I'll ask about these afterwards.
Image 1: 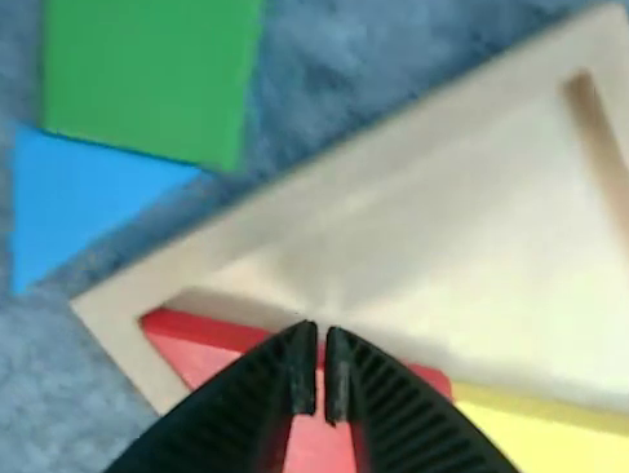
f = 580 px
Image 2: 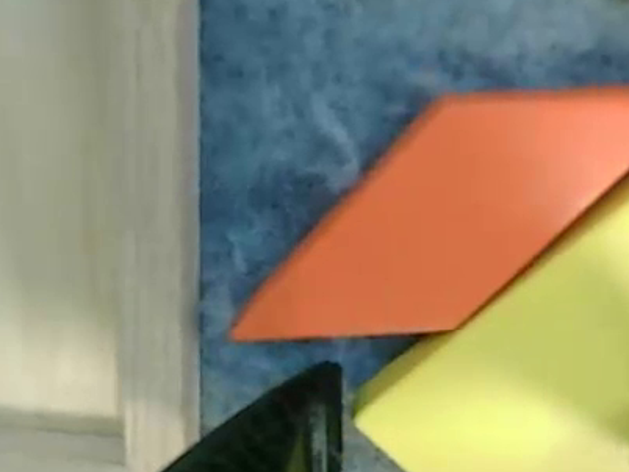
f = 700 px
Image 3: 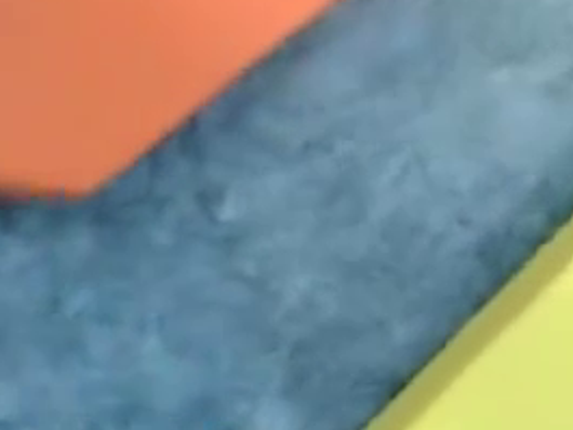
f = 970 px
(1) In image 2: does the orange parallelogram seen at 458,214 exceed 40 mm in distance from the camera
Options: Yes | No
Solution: Yes
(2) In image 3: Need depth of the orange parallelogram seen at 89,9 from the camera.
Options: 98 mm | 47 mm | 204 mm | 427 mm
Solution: 98 mm
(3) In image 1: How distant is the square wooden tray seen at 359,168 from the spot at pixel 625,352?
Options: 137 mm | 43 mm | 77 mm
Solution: 77 mm
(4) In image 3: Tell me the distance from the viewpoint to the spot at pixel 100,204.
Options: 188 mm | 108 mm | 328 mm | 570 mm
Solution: 108 mm
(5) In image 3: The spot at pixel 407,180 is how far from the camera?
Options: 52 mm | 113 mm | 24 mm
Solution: 113 mm
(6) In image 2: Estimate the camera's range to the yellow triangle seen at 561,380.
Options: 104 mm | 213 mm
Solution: 104 mm
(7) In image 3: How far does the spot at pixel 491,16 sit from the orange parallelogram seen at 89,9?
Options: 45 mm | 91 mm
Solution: 45 mm
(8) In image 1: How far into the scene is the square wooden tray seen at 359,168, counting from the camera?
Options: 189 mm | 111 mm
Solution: 111 mm
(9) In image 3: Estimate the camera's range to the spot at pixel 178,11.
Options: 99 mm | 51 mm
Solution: 99 mm
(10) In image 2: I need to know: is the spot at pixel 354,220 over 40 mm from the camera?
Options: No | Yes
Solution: Yes
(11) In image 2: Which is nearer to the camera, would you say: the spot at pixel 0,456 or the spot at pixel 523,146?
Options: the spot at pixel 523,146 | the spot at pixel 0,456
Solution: the spot at pixel 523,146
